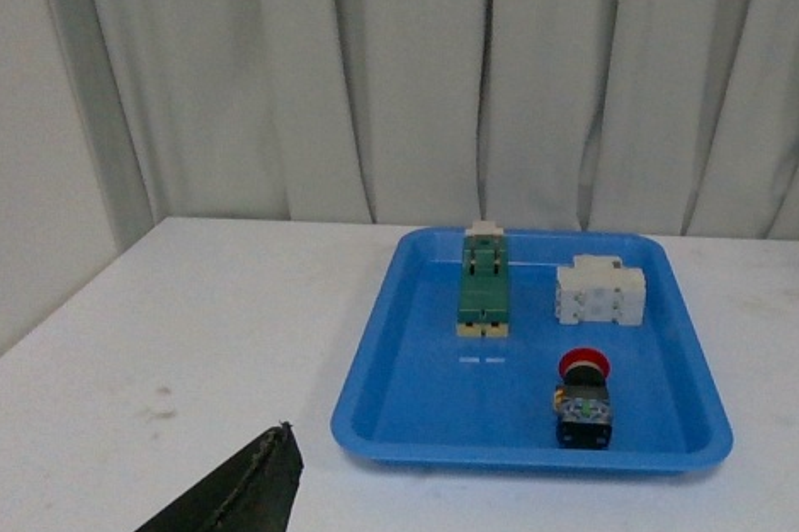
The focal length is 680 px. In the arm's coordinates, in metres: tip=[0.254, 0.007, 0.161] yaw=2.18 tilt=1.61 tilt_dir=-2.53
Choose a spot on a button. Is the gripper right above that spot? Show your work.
Button: at (582, 398)
Where the gripper would land: below the picture
Error right in the picture ≈ 0.053 m
Error up in the picture ≈ 0.295 m
Picture right, in the arm's axes = (cos(yaw), sin(yaw)) = (cos(2.18), sin(2.18)) = (-0.572, 0.820)
Picture up, in the arm's axes = (-sin(yaw), cos(yaw)) = (-0.820, -0.572)
Move = error right · picture right + error up · picture up = 0.053 · (-0.572, 0.820) + 0.295 · (-0.820, -0.572) = (-0.272, -0.125) m
New position = tip + move = (0.254, 0.007) + (-0.272, -0.125) = (-0.018, -0.118) m
Distance to move = √((-0.272)² + (-0.125)²) = 0.299 m
Lined up (within 0.02 m)? 0.299 ≥ 0.02, so no
